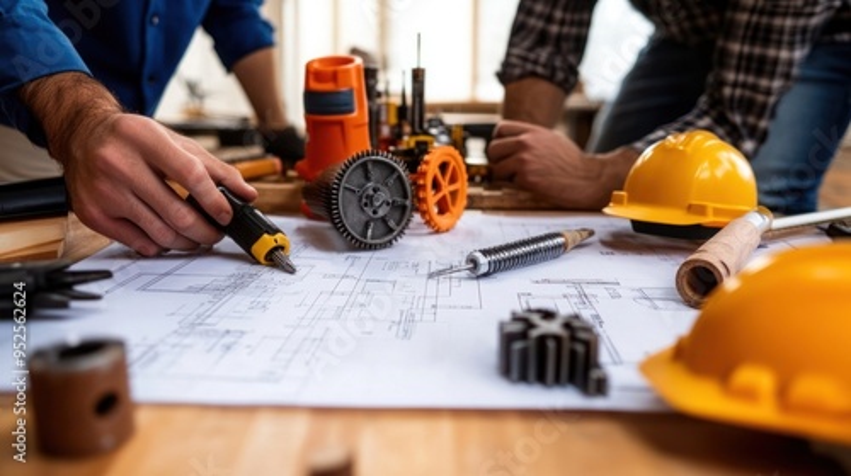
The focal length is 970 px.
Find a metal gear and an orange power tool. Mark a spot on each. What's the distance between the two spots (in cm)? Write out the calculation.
Metal gear: pixel (550, 351), depth: about 75.4 cm
Orange power tool: pixel (334, 113), depth: about 126.3 cm
Difference in the image plane: about 33.2 cm
Depth difference = 126.3 - 75.4 = 50.9 cm
Total distance = sqrt(difference in the image plane^2 + depth difference^2) = sqrt(33.2^2 + 50.9^2) = 60.8 cm
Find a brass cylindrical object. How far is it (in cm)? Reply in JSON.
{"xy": [80, 396], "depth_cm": 67.1}
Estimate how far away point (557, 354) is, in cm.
75.5
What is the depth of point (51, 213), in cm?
114.1
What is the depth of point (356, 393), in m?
0.756
